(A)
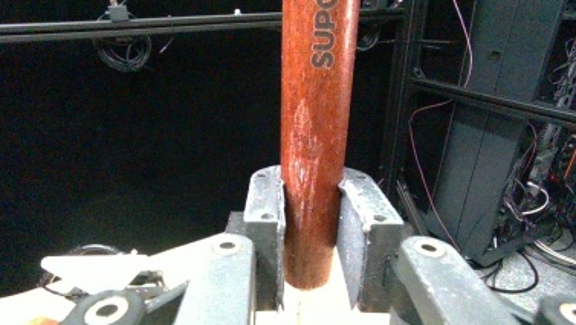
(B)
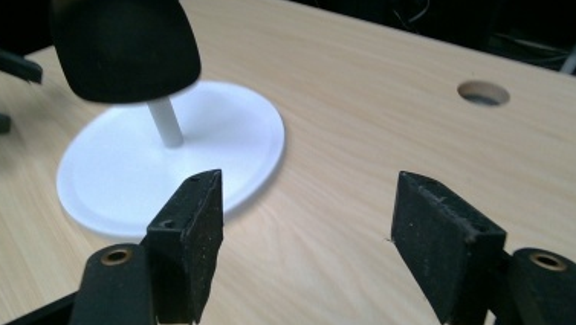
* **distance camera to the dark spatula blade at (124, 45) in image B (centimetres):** 21.3
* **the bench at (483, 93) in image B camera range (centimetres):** 35.8
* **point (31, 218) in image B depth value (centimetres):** 27.0
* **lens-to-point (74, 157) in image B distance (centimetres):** 30.6
